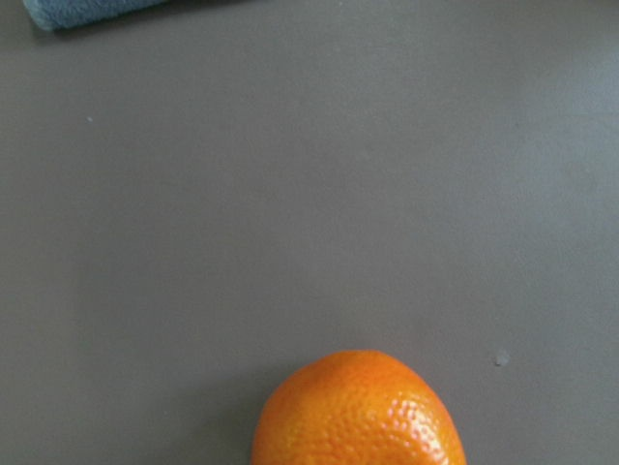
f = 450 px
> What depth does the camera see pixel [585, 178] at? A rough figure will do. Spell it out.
Twenty centimetres
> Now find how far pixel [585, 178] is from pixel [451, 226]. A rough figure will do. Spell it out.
Six centimetres
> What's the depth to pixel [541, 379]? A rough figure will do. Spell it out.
Nineteen centimetres
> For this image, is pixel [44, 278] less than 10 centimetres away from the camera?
No
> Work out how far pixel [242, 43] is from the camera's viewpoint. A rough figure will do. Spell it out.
Twenty-one centimetres
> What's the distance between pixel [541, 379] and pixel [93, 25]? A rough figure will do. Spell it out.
Twenty-five centimetres
